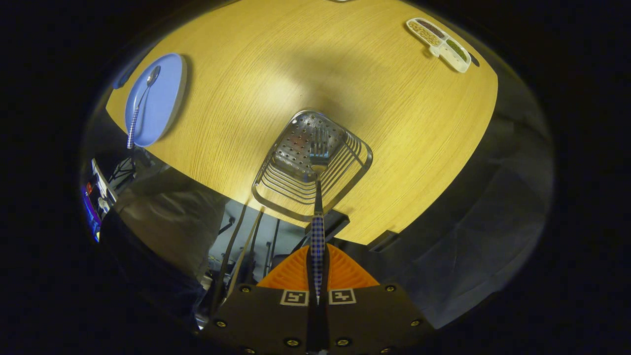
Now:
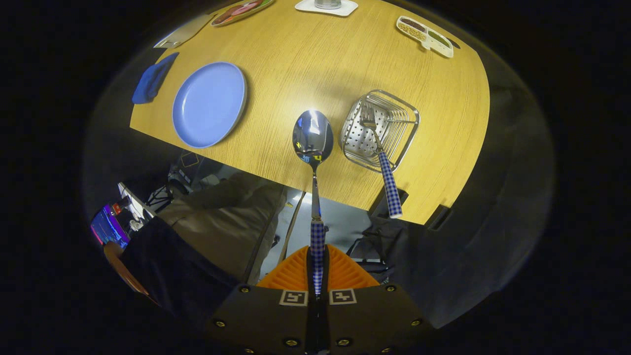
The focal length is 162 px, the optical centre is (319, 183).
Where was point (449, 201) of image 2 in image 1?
[398, 228]
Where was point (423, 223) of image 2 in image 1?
[365, 244]
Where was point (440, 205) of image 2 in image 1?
[388, 230]
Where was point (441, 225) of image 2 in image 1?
[385, 248]
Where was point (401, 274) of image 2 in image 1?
hidden
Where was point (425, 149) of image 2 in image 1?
[381, 175]
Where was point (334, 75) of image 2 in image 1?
[287, 70]
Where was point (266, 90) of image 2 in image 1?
[205, 86]
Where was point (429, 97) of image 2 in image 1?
[409, 114]
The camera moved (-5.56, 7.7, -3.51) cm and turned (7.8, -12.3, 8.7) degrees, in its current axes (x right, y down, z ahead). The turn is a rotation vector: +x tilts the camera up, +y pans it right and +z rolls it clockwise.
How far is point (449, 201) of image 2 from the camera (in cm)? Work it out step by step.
Match in image 1: (398, 228)
Lens distortion: too large to triangulate
Estimated depth ≈ 31.7 cm
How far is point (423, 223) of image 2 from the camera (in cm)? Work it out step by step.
Match in image 1: (365, 244)
Lens distortion: too large to triangulate
Estimated depth ≈ 34.1 cm
